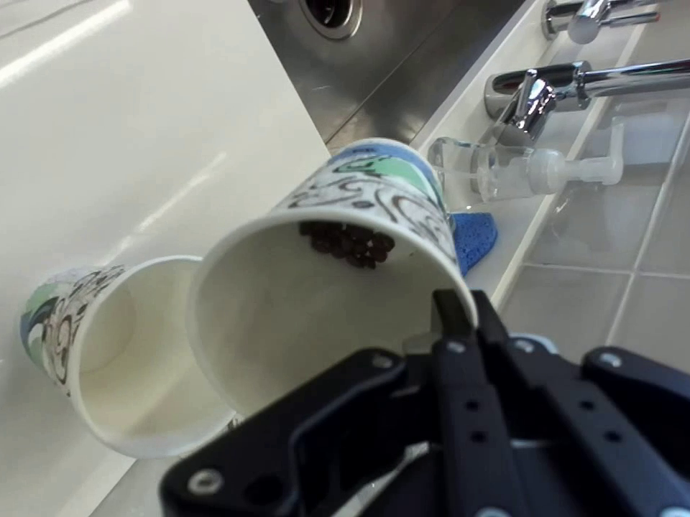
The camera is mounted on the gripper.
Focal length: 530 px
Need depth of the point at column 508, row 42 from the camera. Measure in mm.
655

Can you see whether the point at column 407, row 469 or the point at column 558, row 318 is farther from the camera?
point at column 558, row 318

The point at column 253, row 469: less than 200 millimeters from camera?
yes

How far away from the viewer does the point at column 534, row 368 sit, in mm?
117

